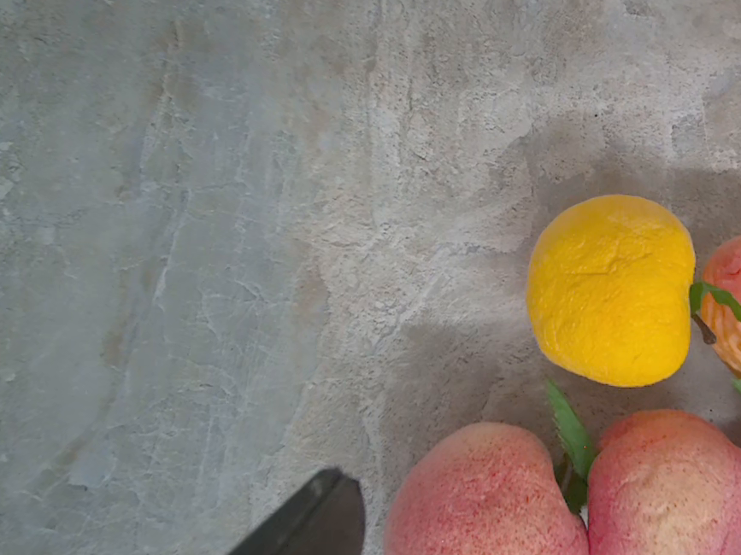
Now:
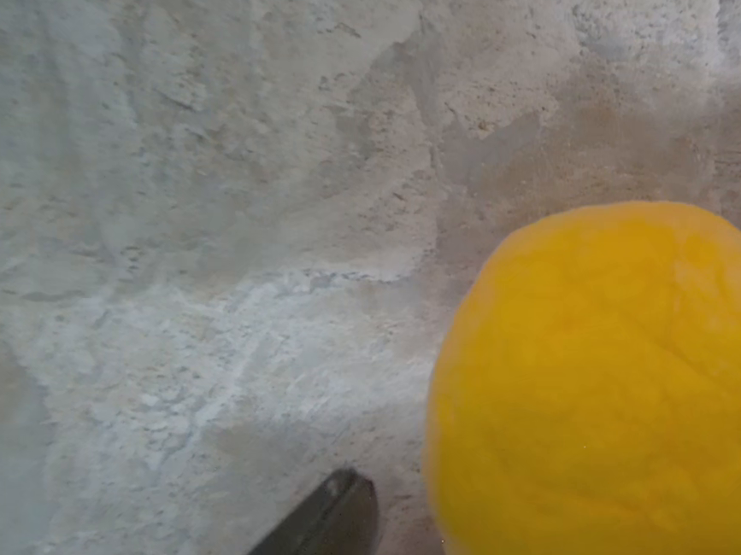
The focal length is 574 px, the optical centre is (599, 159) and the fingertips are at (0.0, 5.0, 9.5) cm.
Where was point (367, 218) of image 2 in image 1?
[498, 218]
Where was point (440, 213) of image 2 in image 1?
[533, 219]
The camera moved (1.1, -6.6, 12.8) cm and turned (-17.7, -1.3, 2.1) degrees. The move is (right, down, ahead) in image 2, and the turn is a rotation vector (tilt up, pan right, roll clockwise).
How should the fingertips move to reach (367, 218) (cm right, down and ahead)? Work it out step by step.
In image 1: (498, 218)
Lens distortion: small
Corrected for the turn = (498, 218) rotated by (17.7, 1.3, -2.1) degrees = (509, 42)
Shift in y = 42 - 218 = -176 px
Pixels from centre = 42 - 159 = -117 px
Depth = (focal length × move down - pixels from centre × move ahead) / shift = (574 × (-6.6) - (-117) × 12.8) / (-176) = (-3788.4 - (-1497.6)) / (-176) = -2290.8 / (-176) = 13.0 cm
Right of the camera = (x - centre x) × depth / focal length = (367 - 599) × 13.0 / 574 = -5.3 cm
Down from the camera = (y - centre y) × depth / focal length = (218 - 159) × 13.0 / 574 = 1.3 cm
From the fingertips = (right, down, depth) - fingertips = (-5.3, 1.3, 13.0) - (0.0, 5.0, 9.5) = (-5.3, -3.7, 3.5) cm
Between the fingers? no
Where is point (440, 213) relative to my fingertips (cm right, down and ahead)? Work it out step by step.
In image 1: (533, 219)
Lens distortion: small
Corrected for the turn = (533, 219) rotated by (17.7, 1.3, -2.1) degrees = (544, 42)
Shift in y = 42 - 213 = -171 px
Pixels from centre = 42 - 159 = -117 px
Depth = (focal length × move down - pixels from centre × move ahead) / shift = (574 × (-6.6) - (-117) × 12.8) / (-171) = (-3788.4 - (-1497.6)) / (-171) = -2290.8 / (-171) = 13.4 cm
Right of the camera = (x - centre x) × depth / focal length = (440 - 599) × 13.4 / 574 = -3.7 cm
Down from the camera = (y - centre y) × depth / focal length = (213 - 159) × 13.4 / 574 = 1.3 cm
From the fingertips = (right, down, depth) - fingertips = (-3.7, 1.3, 13.4) - (0.0, 5.0, 9.5) = (-3.7, -3.7, 3.9) cm
Between the fingers? no
